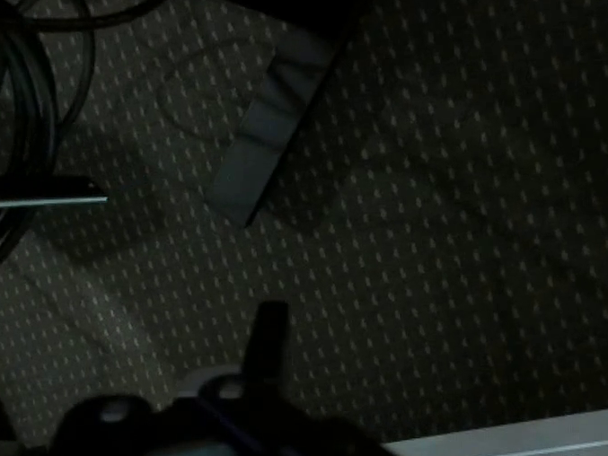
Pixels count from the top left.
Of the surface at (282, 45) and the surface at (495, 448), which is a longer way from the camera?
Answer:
surface at (282, 45)
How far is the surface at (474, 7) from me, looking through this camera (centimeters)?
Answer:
77.1
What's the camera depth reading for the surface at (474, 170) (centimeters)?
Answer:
80.1
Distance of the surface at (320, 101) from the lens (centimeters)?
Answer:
86.7
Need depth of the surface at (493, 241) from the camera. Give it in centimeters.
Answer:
80.6
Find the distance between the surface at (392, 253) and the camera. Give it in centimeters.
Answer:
86.3
